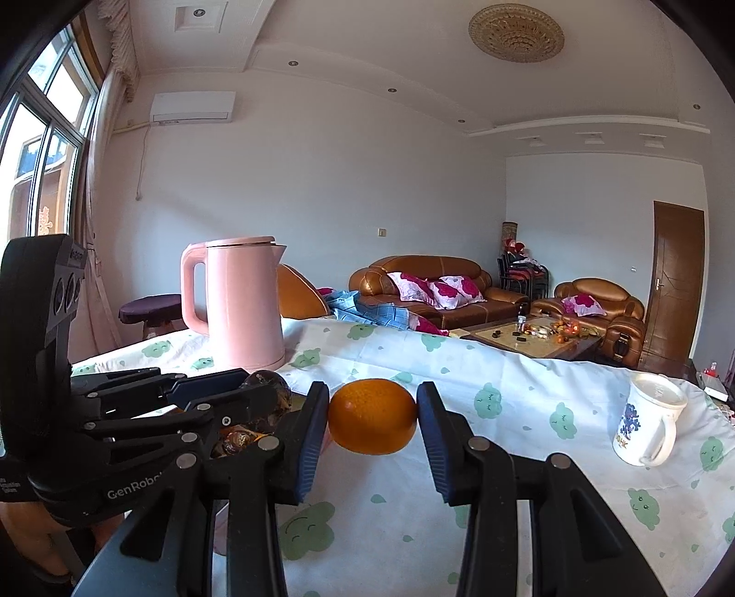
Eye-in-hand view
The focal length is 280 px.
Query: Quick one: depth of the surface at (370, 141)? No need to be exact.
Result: ~2.7 m
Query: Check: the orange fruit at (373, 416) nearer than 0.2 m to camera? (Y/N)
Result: Y
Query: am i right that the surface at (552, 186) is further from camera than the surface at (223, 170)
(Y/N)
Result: Y
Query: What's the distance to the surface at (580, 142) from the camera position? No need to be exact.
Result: ~2.6 m
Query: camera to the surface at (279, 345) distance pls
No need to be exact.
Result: ~0.5 m
